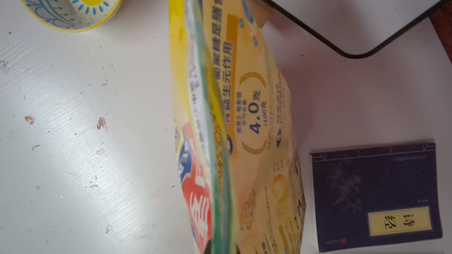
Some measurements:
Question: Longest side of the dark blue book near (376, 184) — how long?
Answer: roughly 184 mm

